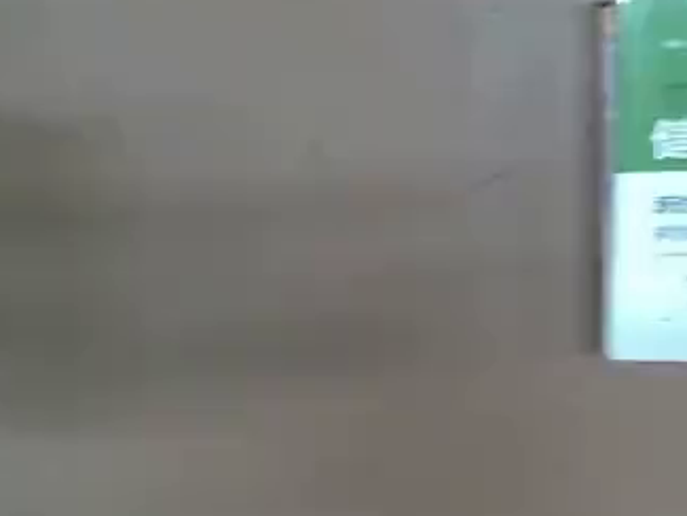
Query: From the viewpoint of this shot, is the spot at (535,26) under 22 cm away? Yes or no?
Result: No
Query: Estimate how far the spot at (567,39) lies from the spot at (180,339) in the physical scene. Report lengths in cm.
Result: 35.7 cm
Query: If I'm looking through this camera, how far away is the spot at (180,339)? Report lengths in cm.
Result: 63.6 cm
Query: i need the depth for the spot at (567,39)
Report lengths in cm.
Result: 53.9 cm
